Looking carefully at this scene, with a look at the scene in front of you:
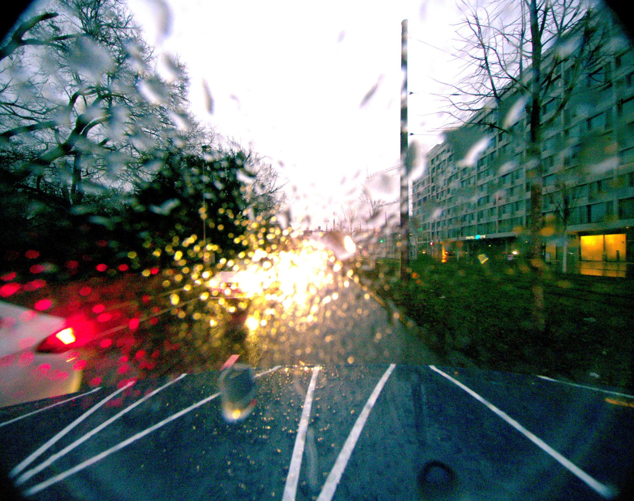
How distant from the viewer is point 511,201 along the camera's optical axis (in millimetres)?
40762

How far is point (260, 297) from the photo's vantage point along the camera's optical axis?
24.0 feet

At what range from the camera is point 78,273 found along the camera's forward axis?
783 cm

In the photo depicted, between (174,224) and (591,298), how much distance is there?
18.2 meters

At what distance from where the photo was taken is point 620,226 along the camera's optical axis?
25.9 metres

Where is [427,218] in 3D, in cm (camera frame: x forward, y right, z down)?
(7688, 3780, -1175)

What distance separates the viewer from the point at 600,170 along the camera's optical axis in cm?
2791

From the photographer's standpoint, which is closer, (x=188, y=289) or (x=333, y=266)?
(x=188, y=289)

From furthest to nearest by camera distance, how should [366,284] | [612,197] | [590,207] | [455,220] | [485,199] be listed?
[485,199] → [590,207] → [612,197] → [455,220] → [366,284]

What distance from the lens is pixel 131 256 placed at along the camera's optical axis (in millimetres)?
10628

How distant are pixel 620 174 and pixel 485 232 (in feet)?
72.3

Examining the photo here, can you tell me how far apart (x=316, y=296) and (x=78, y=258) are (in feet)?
28.7

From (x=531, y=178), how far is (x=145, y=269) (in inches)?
2072

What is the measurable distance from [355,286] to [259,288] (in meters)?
4.71

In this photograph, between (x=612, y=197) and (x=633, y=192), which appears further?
(x=612, y=197)

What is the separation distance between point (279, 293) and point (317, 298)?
6.43 ft

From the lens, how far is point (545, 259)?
28.4 m

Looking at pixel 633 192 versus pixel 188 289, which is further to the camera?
pixel 633 192

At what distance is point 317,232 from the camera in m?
58.7

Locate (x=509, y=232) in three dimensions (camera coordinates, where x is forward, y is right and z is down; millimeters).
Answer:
(41149, 35329, -3796)

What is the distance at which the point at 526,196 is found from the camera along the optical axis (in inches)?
1482

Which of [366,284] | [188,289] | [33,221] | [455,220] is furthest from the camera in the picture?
[455,220]

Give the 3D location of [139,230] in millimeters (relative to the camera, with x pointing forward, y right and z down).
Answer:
(11231, -9032, -1157)
